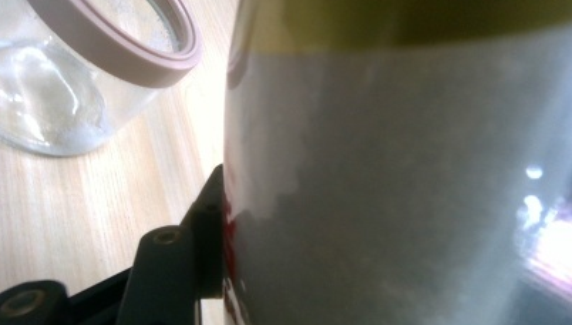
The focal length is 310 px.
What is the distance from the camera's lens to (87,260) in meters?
0.159

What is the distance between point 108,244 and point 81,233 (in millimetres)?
15

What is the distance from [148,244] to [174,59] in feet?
0.322

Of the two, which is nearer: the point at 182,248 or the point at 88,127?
the point at 182,248

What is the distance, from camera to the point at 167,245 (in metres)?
0.067

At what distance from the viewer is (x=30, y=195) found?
0.495 feet

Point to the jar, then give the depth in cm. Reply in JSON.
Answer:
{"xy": [73, 69], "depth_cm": 12.8}

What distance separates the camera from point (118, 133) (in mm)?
211

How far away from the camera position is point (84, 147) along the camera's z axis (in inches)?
7.21

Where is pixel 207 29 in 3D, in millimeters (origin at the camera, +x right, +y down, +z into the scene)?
(-99, -167, 385)

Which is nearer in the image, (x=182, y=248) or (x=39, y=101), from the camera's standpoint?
(x=182, y=248)

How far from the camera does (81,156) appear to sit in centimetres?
18.1

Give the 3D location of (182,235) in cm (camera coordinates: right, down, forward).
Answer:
(-2.3, 1.7, 7.0)

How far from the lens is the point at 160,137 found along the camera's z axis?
0.241 m

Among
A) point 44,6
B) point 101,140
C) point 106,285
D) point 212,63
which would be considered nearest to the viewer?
point 106,285

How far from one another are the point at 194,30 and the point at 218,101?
0.175 m

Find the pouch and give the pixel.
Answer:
(410, 177)

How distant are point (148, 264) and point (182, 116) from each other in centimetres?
23.3

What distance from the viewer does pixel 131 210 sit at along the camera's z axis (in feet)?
0.635
